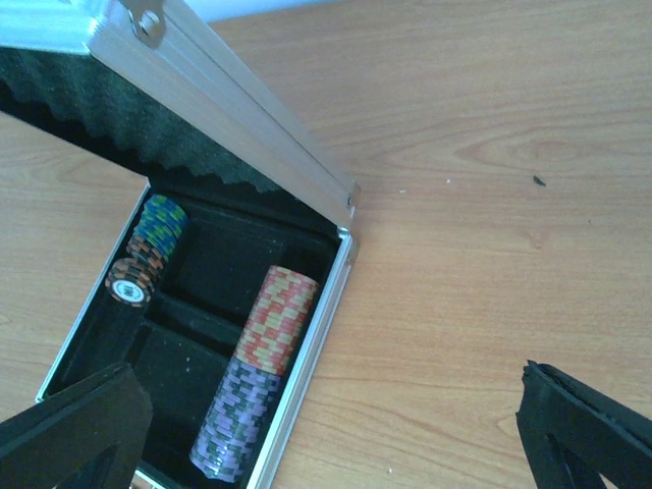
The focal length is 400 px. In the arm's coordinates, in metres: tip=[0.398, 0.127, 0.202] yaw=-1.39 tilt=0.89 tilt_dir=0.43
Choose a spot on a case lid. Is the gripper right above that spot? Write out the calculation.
Case lid: at (155, 43)
Spot straight below the gripper: (417, 403)
Offset right in the picture ≈ -0.042 m
Offset up in the picture ≈ 0.089 m
Picture right, in the arm's axes = (cos(yaw), sin(yaw)) = (cos(-1.39), sin(-1.39)) = (0.180, -0.984)
Picture up, in the arm's axes = (-sin(yaw), cos(yaw)) = (0.984, 0.180)
Move = offset right × picture right + offset up × picture up = -0.042 × (0.180, -0.984) + 0.089 × (0.984, 0.180) = (0.080, 0.057) m
Goal = tip + move = (0.398, 0.127) + (0.080, 0.057) = (0.478, 0.184) m
Length of the move = √(0.080² + 0.057²) = 0.098 m
Lined up (within 0.02 m)? 0.098 ≥ 0.02, so no
